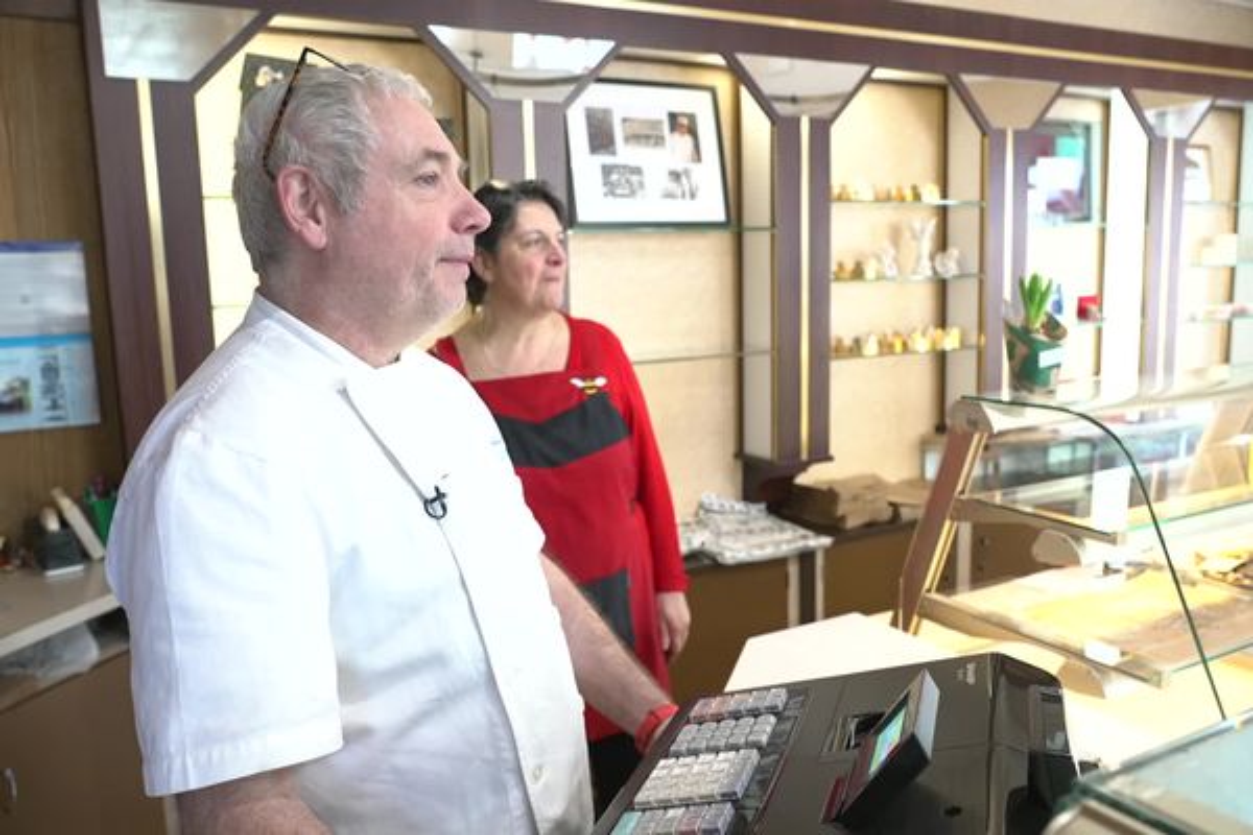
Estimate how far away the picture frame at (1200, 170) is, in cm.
444.5
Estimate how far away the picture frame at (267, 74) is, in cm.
253.7
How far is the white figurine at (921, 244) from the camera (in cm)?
368.9
